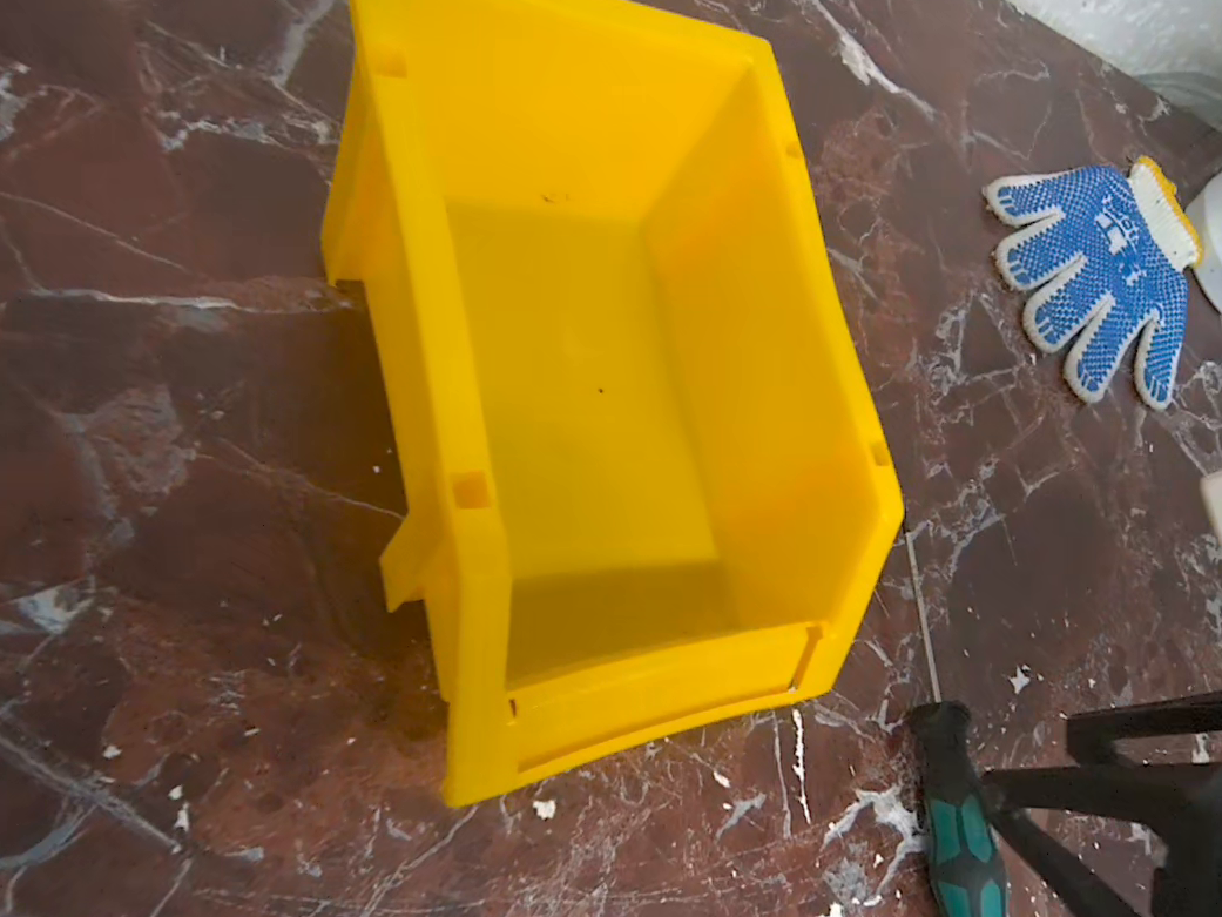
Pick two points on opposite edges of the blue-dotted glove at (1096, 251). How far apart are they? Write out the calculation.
Physical span: about 12.5 cm
Edge pixels: (1085, 168), (1113, 372)
Span in pixels = sqrt((1113 - 1085)^2 + (372 - 168)^2) = 206 px
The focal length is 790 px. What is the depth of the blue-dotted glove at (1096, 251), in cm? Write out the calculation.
Distance = focal length * physical span / span in pixels = 790 * 12.5 / 206 = 47.9 cm
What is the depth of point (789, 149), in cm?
23.0
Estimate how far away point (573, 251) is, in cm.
27.3
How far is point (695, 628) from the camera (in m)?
0.262
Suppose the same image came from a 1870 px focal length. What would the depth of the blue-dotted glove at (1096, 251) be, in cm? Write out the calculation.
Distance = focal length * physical span / span in pixels = 1870 * 12.5 / 206 = 113.5 cm
